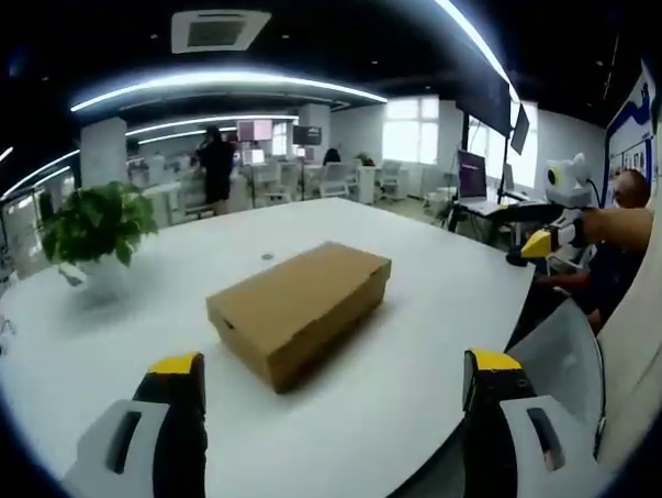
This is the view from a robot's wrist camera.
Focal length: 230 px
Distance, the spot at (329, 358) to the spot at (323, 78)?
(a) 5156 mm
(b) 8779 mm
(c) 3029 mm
(a)
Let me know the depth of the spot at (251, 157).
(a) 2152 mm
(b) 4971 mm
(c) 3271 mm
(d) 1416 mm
(c)
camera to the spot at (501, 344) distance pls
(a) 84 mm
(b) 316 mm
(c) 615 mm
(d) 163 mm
(b)
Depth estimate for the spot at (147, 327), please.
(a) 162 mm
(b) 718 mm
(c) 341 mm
(c)
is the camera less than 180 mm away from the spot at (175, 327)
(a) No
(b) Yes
(a)
